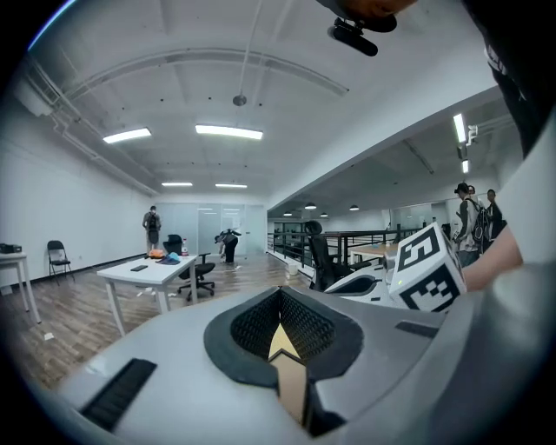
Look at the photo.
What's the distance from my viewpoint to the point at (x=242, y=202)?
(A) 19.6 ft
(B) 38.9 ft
A
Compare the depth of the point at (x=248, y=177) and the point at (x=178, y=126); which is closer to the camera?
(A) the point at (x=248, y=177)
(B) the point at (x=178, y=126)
B
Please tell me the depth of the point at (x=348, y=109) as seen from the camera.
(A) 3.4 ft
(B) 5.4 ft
B
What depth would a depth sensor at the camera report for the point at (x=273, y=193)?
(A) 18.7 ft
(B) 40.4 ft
A
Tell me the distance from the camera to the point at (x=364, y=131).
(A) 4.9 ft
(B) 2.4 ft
A
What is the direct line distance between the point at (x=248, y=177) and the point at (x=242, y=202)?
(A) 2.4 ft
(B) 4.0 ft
B
